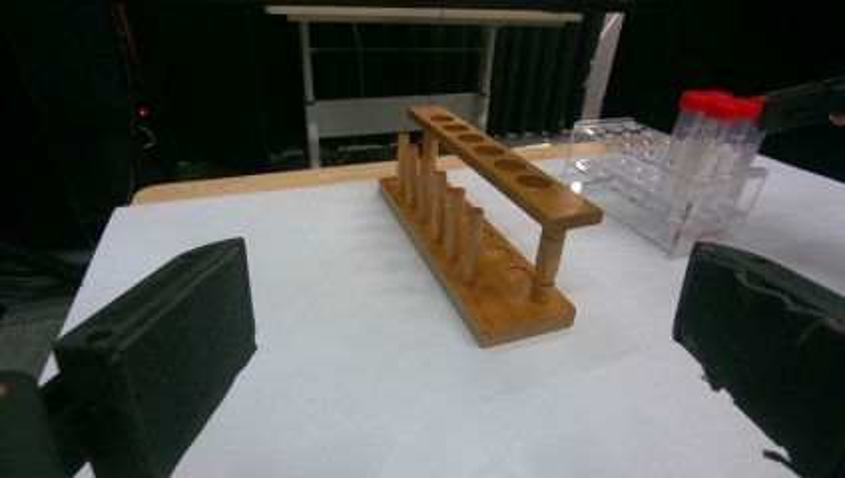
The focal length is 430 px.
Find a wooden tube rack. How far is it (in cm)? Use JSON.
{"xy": [511, 305], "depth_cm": 27.9}
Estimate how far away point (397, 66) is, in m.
2.07
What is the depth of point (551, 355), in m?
0.26
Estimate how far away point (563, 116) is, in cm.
266.1
